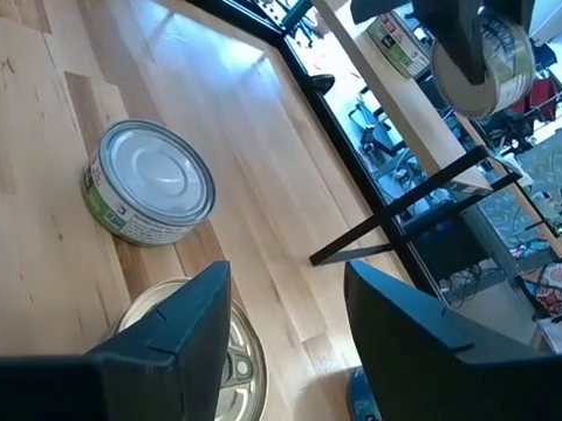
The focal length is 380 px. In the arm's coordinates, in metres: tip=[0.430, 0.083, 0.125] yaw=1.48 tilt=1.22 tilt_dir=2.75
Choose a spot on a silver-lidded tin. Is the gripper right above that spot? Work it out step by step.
Silver-lidded tin: pixel (241, 402)
Going straight down, the gripper lands at: (106, 397)
Error right in the image: about 0.053 m
Error up in the image: about -0.001 m
Image right, in the arm's axes = (cos(yaw), sin(yaw)) = (cos(1.48), sin(1.48)) = (0.091, 0.996)
Image up, in the arm's axes = (-sin(yaw), cos(yaw)) = (-0.996, 0.091)
Move = error right * image right + error up * image up = 0.053 * (0.091, 0.996) + (-0.001) * (-0.996, 0.091) = (0.006, 0.053) m
New position = tip + move = (0.430, 0.083) + (0.006, 0.053) = (0.436, 0.136) m
Length of the move = sqrt(0.006^2 + 0.053^2) = 0.053 m
Lined up (within 0.02 m)? 0.053 >= 0.02, so no
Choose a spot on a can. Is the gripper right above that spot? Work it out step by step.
Can: pixel (148, 181)
Going straight down, the gripper lands at: (106, 397)
Error right in the image: about -0.020 m (as if seen from straight overhead; perspective puts the point's pixel right of the landing spot)
Error up in the image: about 0.118 m
Image right, in the arm's axes = (cos(yaw), sin(yaw)) = (cos(1.48), sin(1.48)) = (0.091, 0.996)
Image up, in the arm's axes = (-sin(yaw), cos(yaw)) = (-0.996, 0.091)
Move = error right * image right + error up * image up = -0.020 * (0.091, 0.996) + 0.118 * (-0.996, 0.091) = (-0.119, -0.009) m
New position = tip + move = (0.430, 0.083) + (-0.119, -0.009) = (0.311, 0.074) m
Length of the move = sqrt((-0.119)^2 + (-0.009)^2) = 0.119 m
Lined up (within 0.02 m)? 0.119 >= 0.02, so no
